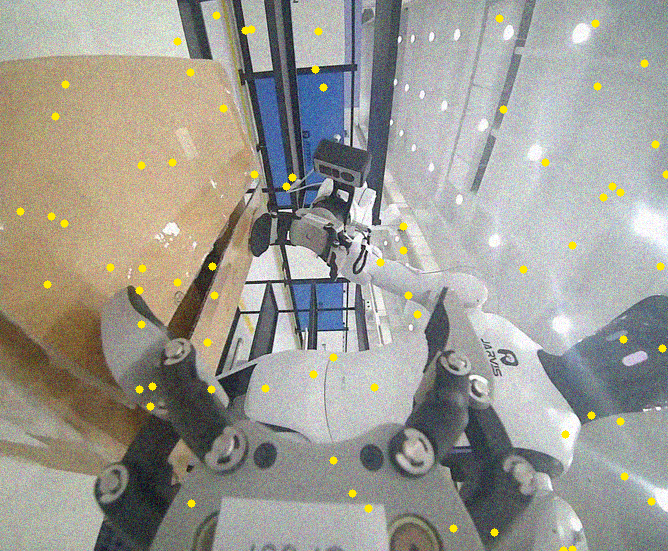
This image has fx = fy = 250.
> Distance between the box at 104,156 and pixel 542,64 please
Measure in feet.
approx 18.4 ft
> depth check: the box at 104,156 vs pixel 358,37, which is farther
Pixel 358,37 is deeper.
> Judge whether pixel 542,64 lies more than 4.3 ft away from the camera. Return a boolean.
True
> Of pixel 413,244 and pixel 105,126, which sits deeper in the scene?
Pixel 413,244 is more distant.
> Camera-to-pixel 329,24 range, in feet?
Around 6.9 ft.
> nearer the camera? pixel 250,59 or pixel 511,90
That's pixel 250,59.
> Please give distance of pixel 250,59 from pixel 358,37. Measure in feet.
I'd say 3.4 ft.
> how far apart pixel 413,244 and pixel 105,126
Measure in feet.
I'd say 18.1 ft.
